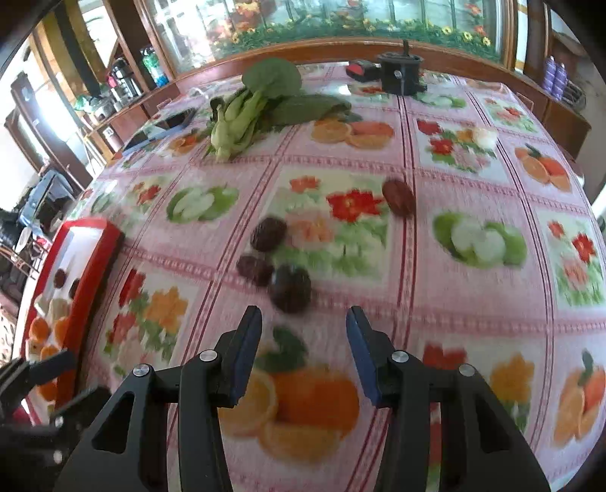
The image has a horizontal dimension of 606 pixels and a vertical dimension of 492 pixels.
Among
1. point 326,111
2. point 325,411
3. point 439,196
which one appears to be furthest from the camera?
point 326,111

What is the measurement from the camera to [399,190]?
141mm

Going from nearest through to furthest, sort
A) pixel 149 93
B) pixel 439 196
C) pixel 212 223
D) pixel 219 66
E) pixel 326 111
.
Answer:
pixel 439 196, pixel 212 223, pixel 326 111, pixel 219 66, pixel 149 93

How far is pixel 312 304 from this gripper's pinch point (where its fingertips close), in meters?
0.009

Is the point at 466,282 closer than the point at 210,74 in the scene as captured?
Yes

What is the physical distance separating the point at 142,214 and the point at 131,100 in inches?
62.09

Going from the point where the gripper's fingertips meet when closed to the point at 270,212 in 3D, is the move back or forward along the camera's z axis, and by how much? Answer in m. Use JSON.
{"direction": "forward", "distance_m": 0.044}

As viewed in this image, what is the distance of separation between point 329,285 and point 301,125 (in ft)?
0.624

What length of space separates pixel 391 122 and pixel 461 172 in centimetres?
10.0

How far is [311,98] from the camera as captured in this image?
0.250 m

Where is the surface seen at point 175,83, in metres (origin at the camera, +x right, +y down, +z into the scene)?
(-0.731, -0.983, 0.938)

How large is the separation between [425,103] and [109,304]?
440 millimetres

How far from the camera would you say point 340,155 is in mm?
196

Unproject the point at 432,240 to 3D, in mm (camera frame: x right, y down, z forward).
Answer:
(88, -8, 138)

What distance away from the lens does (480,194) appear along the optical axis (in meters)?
0.149

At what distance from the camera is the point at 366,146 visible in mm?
198

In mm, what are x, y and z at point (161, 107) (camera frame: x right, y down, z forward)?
(-844, -879, 1018)

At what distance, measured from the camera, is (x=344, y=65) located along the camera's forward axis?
33.8cm

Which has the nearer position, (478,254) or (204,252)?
(478,254)

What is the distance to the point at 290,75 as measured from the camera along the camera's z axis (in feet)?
0.822

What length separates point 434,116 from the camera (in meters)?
0.216

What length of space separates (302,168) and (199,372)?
0.175m

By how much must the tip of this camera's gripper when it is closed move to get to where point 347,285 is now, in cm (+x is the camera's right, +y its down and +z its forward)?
(2.6, -1.7, 0.5)

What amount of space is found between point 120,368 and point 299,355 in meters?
0.151

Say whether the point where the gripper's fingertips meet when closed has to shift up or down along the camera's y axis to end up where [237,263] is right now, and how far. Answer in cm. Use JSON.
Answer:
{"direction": "up", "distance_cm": 2.9}

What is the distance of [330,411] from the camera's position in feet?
0.330

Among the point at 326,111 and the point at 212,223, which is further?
the point at 326,111
